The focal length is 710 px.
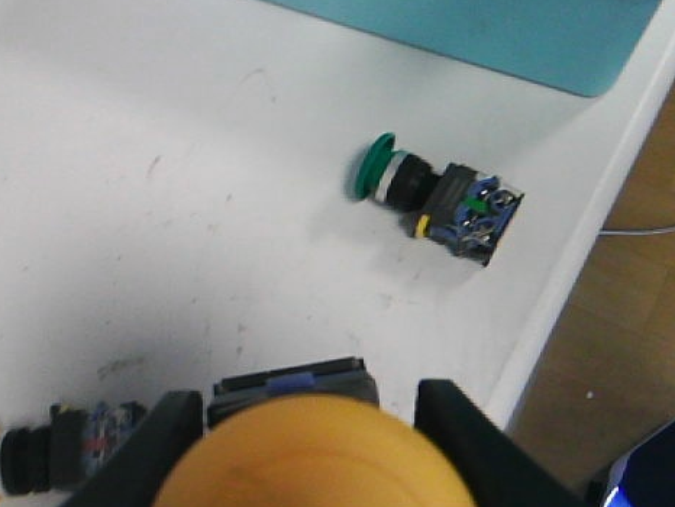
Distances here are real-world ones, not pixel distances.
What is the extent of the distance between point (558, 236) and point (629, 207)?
0.879 meters

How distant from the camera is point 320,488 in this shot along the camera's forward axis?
0.069m

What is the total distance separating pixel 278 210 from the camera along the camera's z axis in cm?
37.7

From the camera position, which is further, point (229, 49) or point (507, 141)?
point (229, 49)

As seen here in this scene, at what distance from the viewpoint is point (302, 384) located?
114mm

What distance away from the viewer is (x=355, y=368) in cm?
12.0

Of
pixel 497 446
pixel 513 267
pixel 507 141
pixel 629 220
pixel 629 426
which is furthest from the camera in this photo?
pixel 629 220

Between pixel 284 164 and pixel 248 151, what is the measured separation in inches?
0.90

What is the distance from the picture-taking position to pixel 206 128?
0.402 meters

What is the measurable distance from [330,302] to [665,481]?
2.118ft

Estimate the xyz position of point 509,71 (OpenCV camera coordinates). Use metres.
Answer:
(0.094, -0.100, 0.386)

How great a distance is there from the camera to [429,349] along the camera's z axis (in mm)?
341

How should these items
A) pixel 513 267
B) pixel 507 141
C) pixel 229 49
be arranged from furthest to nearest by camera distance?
1. pixel 229 49
2. pixel 507 141
3. pixel 513 267

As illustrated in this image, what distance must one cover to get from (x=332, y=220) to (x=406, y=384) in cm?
9.3

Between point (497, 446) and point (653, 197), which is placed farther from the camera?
point (653, 197)

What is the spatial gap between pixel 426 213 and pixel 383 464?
269 mm

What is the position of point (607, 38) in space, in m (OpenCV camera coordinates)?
(0.125, -0.100, 0.328)

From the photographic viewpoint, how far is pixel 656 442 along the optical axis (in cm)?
88.6

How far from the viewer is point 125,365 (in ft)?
1.167

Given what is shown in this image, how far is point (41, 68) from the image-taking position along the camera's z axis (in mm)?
431

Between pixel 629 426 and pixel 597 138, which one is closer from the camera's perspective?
pixel 597 138

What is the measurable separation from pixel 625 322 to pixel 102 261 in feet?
2.952

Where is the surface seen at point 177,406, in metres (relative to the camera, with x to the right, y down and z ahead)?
(-0.022, 0.021, 0.098)
